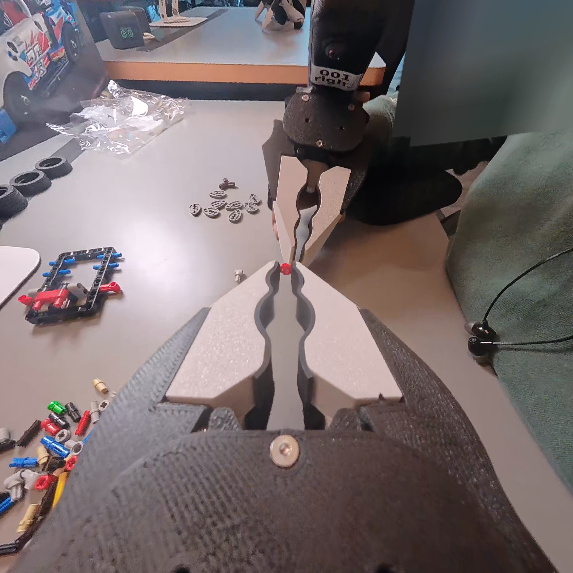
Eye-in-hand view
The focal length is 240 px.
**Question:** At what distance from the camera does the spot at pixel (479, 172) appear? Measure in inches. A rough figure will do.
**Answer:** 14 inches from the camera.

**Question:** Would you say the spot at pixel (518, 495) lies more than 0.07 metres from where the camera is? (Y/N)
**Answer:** Y

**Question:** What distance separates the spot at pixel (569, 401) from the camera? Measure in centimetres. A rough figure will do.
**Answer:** 15 centimetres or so.

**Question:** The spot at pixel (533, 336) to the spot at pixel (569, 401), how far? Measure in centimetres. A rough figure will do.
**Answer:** Estimated: 4 centimetres.

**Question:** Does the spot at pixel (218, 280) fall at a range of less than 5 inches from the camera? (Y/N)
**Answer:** N

